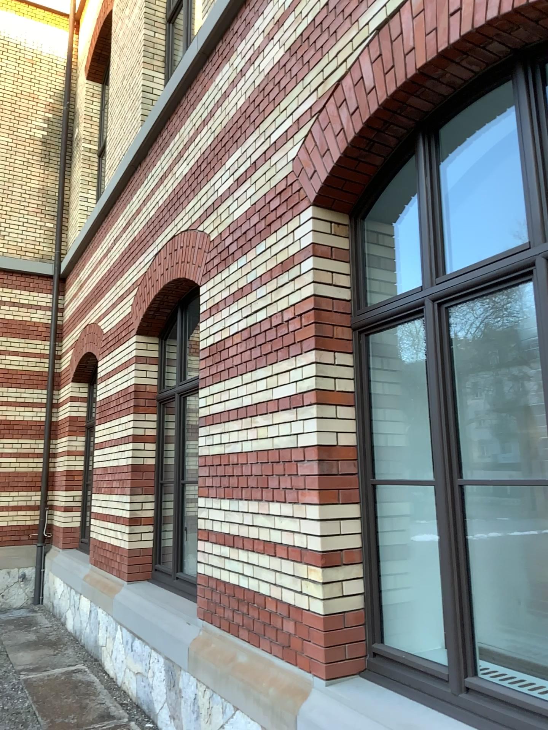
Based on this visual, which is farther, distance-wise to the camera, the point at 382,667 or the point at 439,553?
the point at 382,667

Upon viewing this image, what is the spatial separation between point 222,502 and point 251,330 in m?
1.12

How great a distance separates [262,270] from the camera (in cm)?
362

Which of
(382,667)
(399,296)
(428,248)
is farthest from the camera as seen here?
(428,248)

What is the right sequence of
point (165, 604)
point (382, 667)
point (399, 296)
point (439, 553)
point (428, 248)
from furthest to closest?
point (165, 604) > point (428, 248) > point (399, 296) > point (382, 667) > point (439, 553)

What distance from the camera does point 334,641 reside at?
2.76m

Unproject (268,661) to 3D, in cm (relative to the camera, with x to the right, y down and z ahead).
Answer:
(-2, 159, 315)

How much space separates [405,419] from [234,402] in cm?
109

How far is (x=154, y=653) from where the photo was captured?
14.8ft

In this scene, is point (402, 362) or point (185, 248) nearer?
point (402, 362)

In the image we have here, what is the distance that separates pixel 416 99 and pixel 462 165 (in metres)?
0.71

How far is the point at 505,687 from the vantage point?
7.59 ft

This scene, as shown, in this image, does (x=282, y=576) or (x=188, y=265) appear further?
(x=188, y=265)

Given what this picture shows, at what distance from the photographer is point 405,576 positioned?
10.4ft

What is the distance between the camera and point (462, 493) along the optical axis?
2.54 m

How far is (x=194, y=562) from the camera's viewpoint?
432 cm

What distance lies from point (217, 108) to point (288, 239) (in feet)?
5.86

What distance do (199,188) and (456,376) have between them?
9.50 feet

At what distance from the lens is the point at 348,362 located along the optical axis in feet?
9.88

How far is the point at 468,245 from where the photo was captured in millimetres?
3592

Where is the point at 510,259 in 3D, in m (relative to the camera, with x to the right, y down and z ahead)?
(0.92, -0.38, 2.32)

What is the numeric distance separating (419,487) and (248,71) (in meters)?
2.91

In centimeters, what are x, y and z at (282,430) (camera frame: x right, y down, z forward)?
(5, 40, 326)
